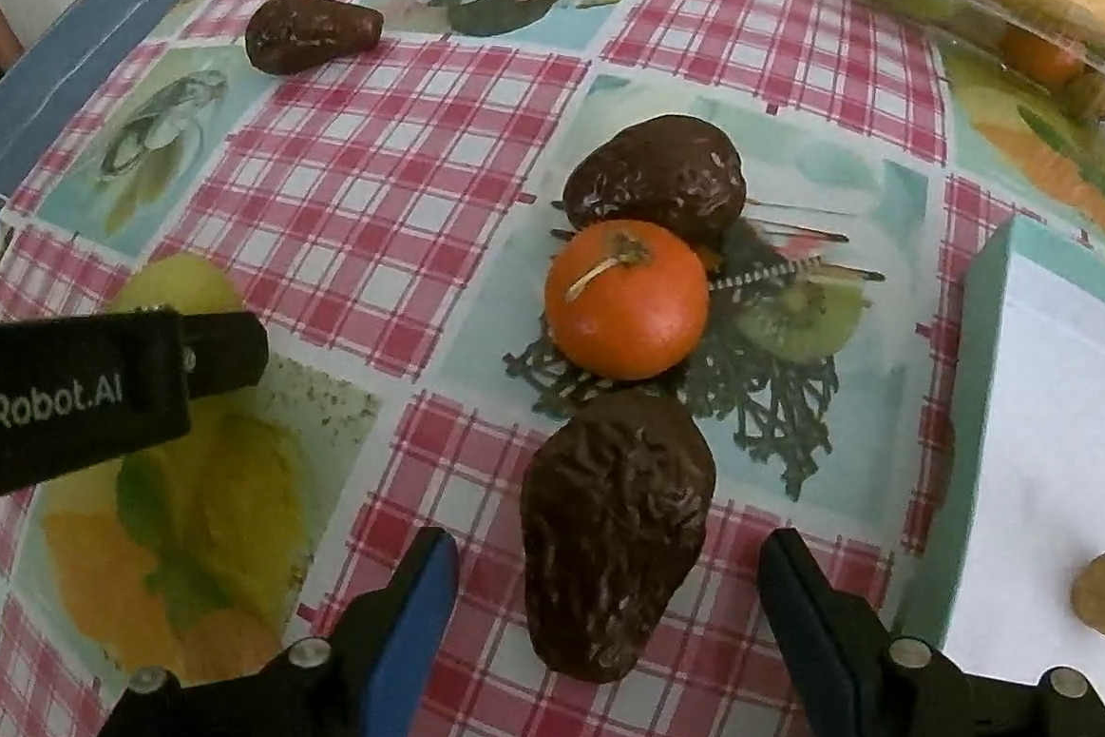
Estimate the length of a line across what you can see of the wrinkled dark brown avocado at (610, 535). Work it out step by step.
Actual size ≈ 3.3 cm
Edge pixels: (522, 519), (699, 552)
Apparent size = √((699 - 522)² + (552 - 519)²) = 180 px
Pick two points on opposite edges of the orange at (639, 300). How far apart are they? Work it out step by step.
Actual size ≈ 3.5 cm
Edge pixels: (544, 300), (708, 300)
Apparent size = 708 - 544 = 164 px
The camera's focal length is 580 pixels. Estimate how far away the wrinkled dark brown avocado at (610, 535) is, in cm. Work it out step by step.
Depth = focal length · actual size / apparent size = 580 · 3.3 / 180 = 10.6 cm
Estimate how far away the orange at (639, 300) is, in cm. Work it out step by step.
Depth = focal length · actual size / apparent size = 580 · 3.5 / 164 = 12.4 cm
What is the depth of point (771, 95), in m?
0.170
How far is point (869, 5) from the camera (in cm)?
20.7
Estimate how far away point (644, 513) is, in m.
0.098
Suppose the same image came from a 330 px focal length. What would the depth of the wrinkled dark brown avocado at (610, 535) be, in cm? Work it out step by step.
Depth = focal length · actual size / apparent size = 330 · 3.3 / 180 = 6.0 cm
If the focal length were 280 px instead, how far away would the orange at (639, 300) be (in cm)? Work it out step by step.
Depth = focal length · actual size / apparent size = 280 · 3.5 / 164 = 6.0 cm
